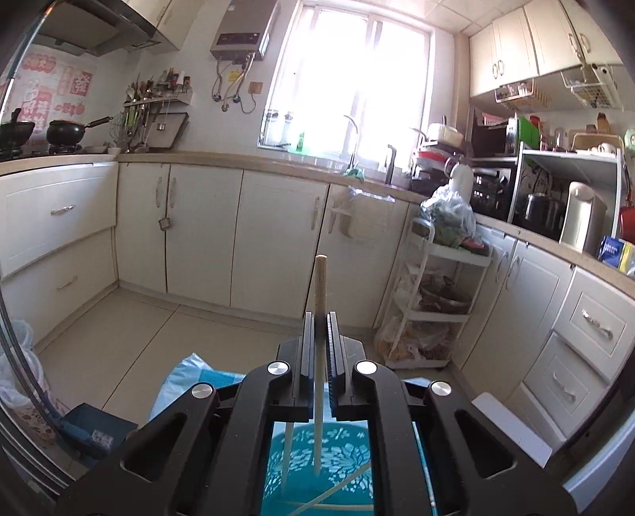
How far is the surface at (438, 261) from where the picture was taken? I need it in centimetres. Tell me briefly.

The camera is 106.5 centimetres from the surface at (438, 261).

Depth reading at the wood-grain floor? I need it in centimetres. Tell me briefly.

I can't answer that: there isn't a wood-grain floor in the photo.

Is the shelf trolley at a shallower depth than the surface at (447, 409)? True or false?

false

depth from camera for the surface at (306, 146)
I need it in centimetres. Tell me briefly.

Depth: 149.9 centimetres.

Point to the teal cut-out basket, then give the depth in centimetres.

(345, 449), 16.0 centimetres

